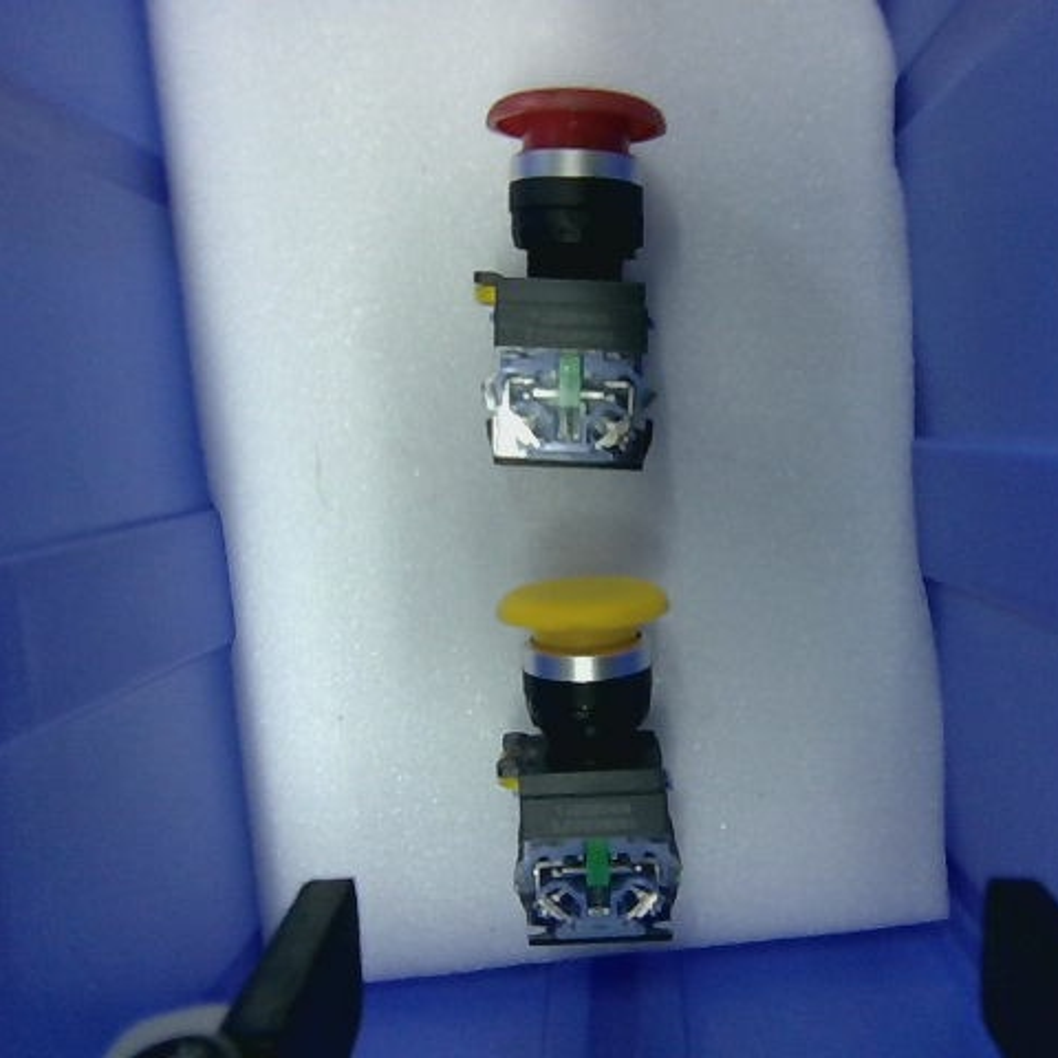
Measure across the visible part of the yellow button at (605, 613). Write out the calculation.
Actual span ≈ 3.7 cm
Edges: (503, 619), (666, 611)
Span in the image = sqrt((666 - 503)^2 + (619 - 611)^2) = 163 px
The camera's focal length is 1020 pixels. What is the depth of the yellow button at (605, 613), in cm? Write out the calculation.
Distance from the camera = focal length * actual span / span in the image = 1020 * 3.7 / 163 = 23.2 cm
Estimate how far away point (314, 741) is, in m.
0.255
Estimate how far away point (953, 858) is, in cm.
25.1
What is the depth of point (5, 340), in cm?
18.0
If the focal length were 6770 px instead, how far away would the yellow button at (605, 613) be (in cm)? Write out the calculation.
Distance from the camera = focal length * actual span / span in the image = 6770 * 3.7 / 163 = 153.7 cm
